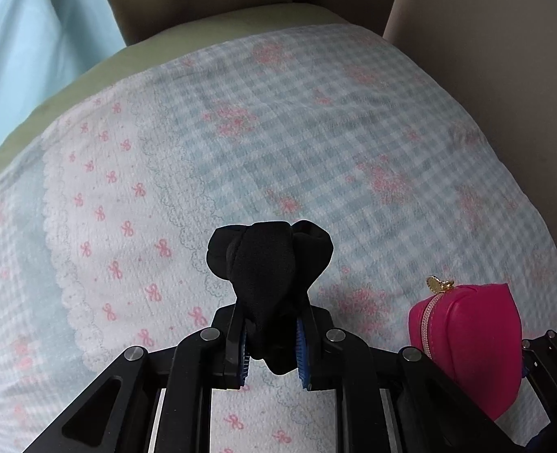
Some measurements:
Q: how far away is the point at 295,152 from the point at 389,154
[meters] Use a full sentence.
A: distance from the point at 389,154 to the point at 295,152 is roughly 0.095m
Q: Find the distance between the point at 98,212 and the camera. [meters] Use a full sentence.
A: In camera coordinates, the point at 98,212 has a depth of 0.192m.
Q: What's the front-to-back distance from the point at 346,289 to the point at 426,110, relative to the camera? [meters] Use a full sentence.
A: In this image, the point at 426,110 is behind the point at 346,289 by roughly 0.063m.
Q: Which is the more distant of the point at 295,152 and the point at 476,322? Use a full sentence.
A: Of the point at 295,152 and the point at 476,322, the camera is farther from the point at 295,152.
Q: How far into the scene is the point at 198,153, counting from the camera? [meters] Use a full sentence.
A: The point at 198,153 sits 0.214m from the camera.
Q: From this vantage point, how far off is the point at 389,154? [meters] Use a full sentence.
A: The range from the camera to the point at 389,154 is 0.225m.
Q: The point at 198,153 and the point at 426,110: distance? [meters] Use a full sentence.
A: The actual distance between the point at 198,153 and the point at 426,110 is close to 0.272m.
